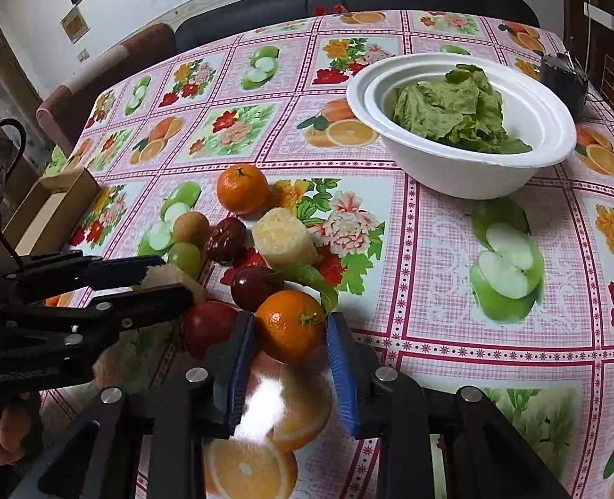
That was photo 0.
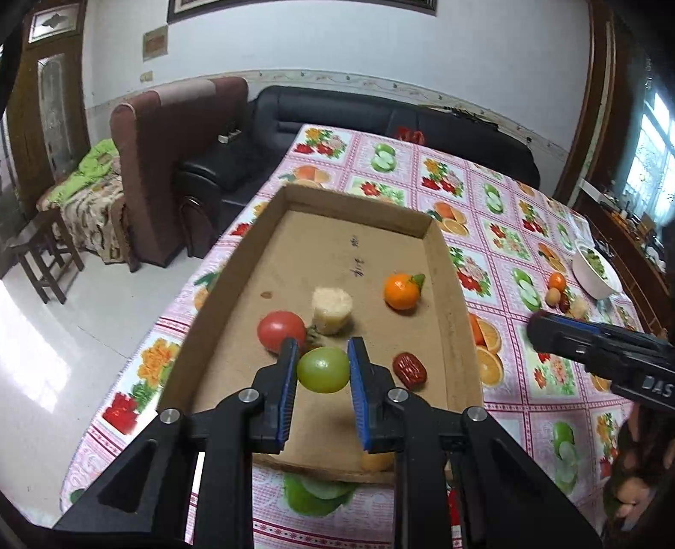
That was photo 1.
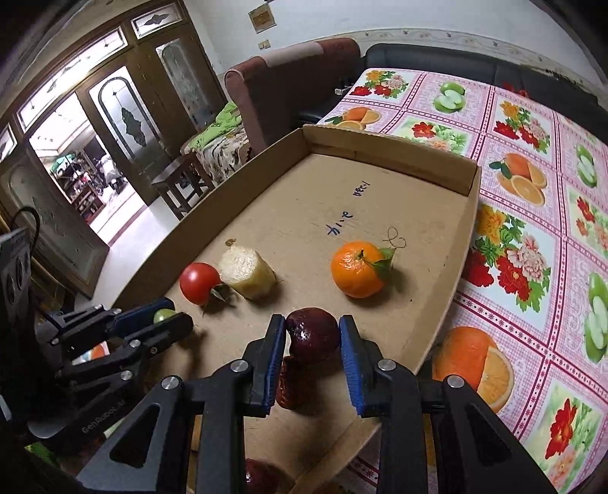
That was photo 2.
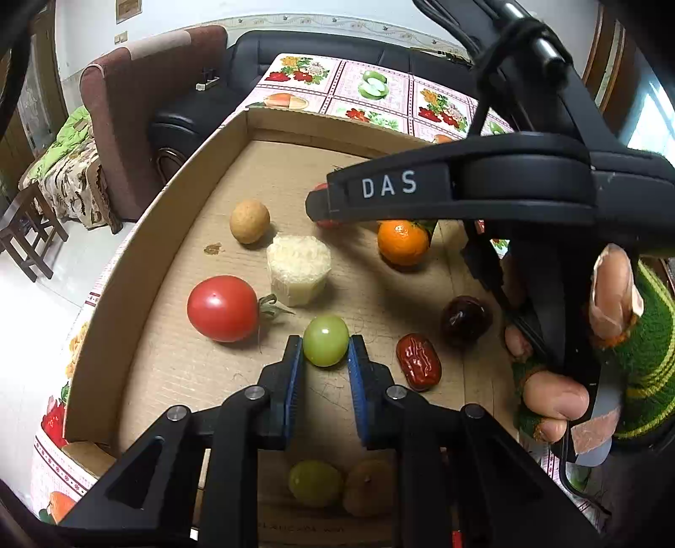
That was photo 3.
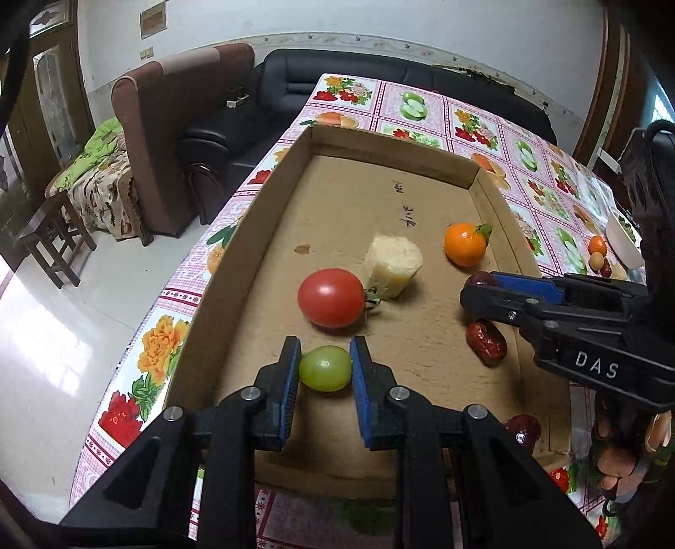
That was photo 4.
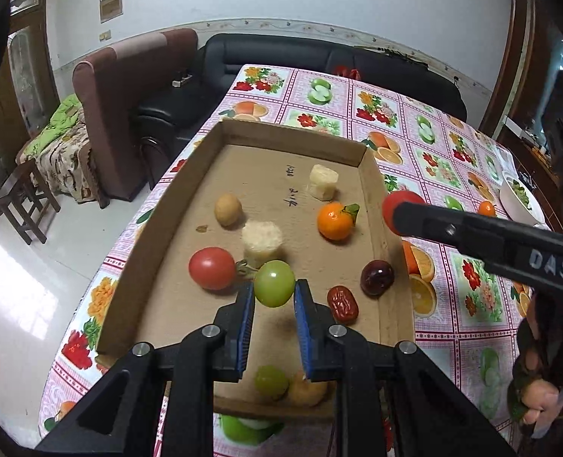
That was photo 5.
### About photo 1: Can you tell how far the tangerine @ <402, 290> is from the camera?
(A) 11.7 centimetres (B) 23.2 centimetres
B

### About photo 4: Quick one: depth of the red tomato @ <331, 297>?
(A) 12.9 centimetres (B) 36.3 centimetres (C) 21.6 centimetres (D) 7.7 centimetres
A

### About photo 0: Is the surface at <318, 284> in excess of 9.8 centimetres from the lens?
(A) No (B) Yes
B

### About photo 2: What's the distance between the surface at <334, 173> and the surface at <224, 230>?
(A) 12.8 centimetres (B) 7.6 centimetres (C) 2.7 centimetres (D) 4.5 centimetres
A

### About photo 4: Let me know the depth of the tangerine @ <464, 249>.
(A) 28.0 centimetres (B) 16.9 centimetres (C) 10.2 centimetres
B

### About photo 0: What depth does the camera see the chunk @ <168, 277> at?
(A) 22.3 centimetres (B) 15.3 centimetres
B

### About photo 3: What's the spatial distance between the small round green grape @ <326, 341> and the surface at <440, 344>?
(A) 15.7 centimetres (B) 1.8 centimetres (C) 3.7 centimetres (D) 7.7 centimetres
D

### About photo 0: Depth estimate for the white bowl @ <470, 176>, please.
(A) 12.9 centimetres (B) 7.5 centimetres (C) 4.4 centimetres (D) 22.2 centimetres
A

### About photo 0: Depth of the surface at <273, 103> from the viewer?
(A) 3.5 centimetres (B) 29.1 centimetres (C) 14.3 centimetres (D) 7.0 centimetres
B

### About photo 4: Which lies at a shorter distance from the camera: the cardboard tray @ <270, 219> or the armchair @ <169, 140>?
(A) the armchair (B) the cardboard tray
B

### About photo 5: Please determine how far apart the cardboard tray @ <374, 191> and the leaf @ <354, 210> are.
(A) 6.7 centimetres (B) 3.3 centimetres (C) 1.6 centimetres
A

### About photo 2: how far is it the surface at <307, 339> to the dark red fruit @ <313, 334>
0.4 centimetres

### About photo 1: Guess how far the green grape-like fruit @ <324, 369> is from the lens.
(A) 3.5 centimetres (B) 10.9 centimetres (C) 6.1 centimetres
B

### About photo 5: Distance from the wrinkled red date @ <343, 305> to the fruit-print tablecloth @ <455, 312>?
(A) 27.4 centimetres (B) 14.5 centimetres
B

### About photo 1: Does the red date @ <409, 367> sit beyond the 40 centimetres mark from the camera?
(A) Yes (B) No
B

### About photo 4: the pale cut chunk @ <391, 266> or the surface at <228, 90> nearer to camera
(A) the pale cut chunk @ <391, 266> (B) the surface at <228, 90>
A

